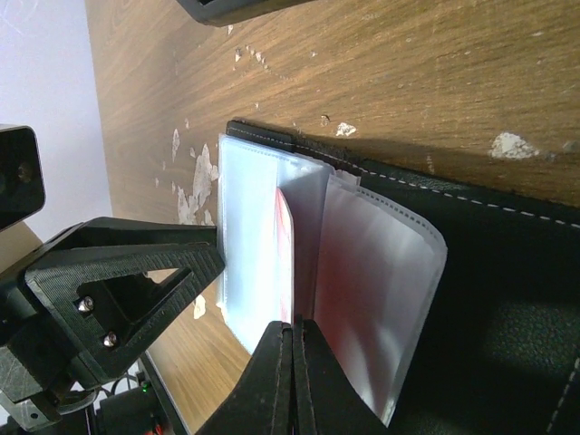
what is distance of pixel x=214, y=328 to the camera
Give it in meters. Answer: 0.239 m
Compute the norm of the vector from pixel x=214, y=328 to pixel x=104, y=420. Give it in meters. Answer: 0.266 m
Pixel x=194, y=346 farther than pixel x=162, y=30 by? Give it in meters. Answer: 0.039 m
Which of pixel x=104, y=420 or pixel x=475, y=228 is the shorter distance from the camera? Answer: pixel x=475, y=228
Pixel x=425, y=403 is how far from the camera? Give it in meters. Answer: 0.093 m
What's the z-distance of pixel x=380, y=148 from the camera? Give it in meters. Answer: 0.099 m
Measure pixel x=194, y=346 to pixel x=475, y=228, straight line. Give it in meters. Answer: 0.260 m
